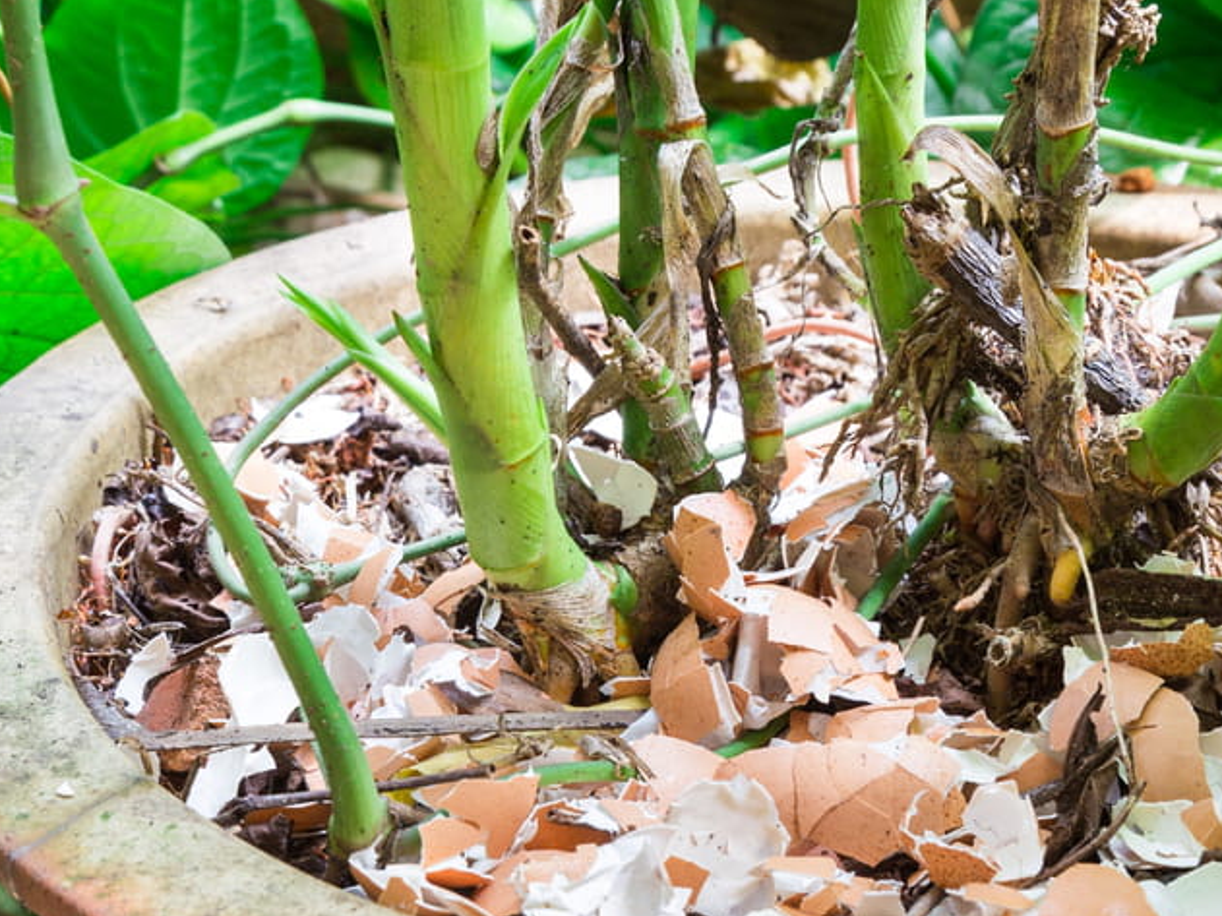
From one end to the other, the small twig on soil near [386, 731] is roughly 10.9 cm.
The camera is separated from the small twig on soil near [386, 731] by 58.5 cm.
